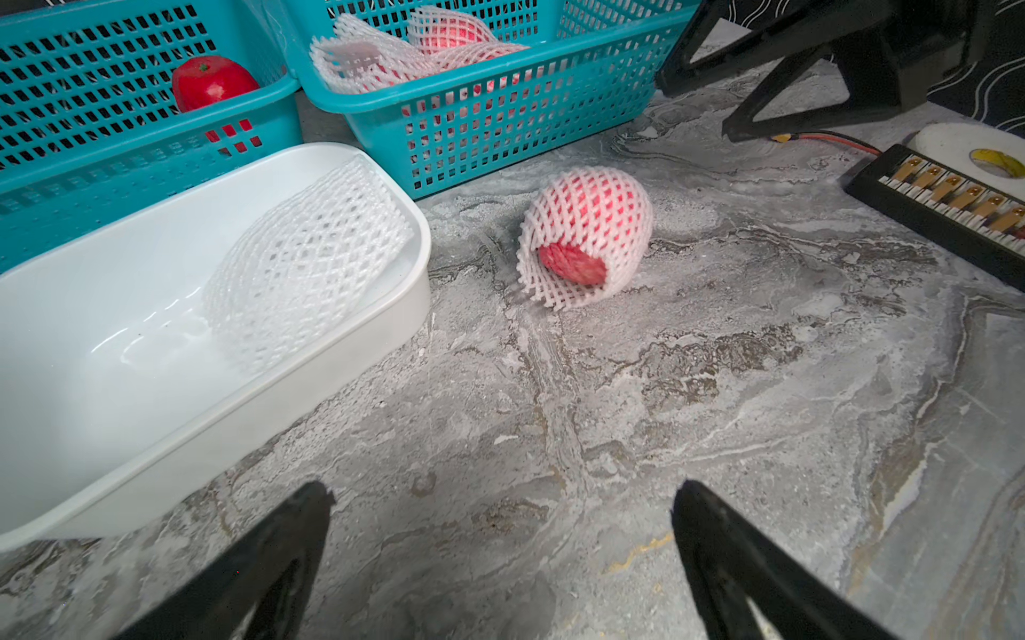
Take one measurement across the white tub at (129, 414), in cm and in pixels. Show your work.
True size: about 16.5 cm
Edge pixels: (135, 214), (244, 455)
Apparent size = sqrt((244 - 135)^2 + (455 - 214)^2) = 265 px
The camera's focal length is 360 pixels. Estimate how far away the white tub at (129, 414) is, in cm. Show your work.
Depth = focal length * true size / apparent size = 360 * 16.5 / 265 = 22.4 cm
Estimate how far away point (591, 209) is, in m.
0.208
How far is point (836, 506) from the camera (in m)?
0.192
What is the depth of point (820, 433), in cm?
21.2
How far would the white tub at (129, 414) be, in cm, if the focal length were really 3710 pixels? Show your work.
Depth = focal length * true size / apparent size = 3710 * 16.5 / 265 = 231.0 cm
